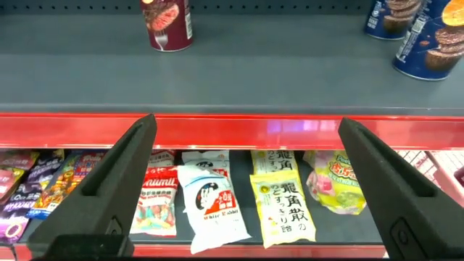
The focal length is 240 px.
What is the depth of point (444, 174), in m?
0.430
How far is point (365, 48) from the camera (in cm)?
35.0
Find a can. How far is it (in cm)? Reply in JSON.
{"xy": [167, 13], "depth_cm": 30.1}
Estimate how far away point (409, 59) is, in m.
0.290
